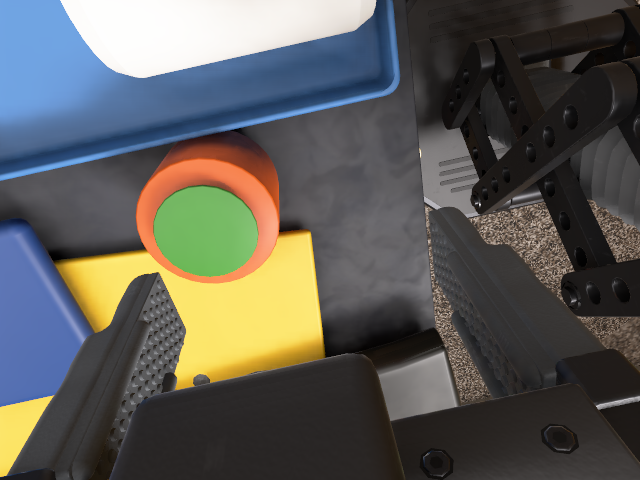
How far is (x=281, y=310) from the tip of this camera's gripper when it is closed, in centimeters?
26.8

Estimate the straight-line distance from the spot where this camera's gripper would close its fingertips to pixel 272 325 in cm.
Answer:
28.0

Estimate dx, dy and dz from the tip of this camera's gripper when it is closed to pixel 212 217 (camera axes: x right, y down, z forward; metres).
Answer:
(-0.062, -0.027, 0.122)

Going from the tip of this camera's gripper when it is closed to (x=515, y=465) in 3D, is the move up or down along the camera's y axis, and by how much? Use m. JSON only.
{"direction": "down", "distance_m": 0.019}

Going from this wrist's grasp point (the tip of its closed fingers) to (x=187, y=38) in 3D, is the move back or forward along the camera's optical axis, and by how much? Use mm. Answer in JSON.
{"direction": "forward", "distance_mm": 66}

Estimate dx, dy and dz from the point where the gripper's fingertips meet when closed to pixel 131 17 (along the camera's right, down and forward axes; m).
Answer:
(-0.083, -0.118, 0.050)

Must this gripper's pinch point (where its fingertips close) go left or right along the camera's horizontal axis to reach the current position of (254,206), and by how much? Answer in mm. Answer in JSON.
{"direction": "left", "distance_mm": 37}

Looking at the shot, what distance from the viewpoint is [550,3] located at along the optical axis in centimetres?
78.4

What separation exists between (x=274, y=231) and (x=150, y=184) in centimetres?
8.6

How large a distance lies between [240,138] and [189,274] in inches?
4.28

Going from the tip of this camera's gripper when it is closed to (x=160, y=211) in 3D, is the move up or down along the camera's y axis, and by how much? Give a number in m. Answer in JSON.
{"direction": "up", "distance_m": 0.030}

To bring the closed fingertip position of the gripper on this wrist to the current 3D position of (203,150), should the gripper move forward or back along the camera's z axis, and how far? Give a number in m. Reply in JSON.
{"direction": "forward", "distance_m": 0.131}

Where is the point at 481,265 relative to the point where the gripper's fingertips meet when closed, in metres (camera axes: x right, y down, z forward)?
(0.050, -0.005, -0.041)

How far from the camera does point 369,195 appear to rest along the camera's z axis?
385mm

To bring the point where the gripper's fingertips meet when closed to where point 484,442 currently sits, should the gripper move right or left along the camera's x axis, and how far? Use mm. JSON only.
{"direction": "right", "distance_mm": 31}

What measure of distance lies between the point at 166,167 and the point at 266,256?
90mm

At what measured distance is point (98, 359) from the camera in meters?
0.115

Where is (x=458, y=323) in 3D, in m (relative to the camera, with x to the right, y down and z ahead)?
(0.042, 0.025, 0.133)

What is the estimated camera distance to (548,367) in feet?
0.278

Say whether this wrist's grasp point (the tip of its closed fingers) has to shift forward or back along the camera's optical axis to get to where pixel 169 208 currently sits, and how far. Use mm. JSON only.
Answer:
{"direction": "forward", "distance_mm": 118}
